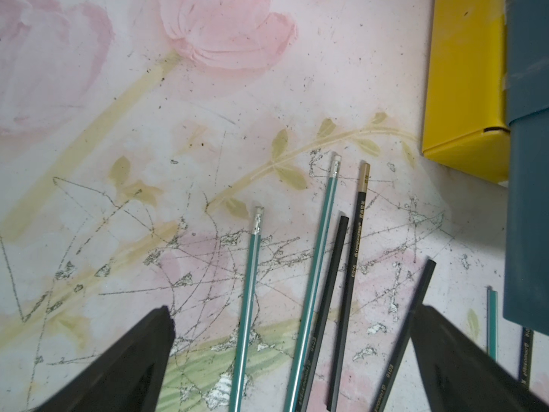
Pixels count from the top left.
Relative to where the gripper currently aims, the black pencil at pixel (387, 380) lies 75 mm right and 135 mm down.
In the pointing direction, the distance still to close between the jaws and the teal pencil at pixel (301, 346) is 52 mm.
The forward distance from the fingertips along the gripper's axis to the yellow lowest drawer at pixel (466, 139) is 129 mm.
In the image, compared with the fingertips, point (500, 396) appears lower.
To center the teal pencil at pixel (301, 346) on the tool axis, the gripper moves 7 mm right and 98 mm down.
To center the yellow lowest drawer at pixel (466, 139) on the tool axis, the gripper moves 137 mm right and 22 mm up.
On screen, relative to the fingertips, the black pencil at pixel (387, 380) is lower.
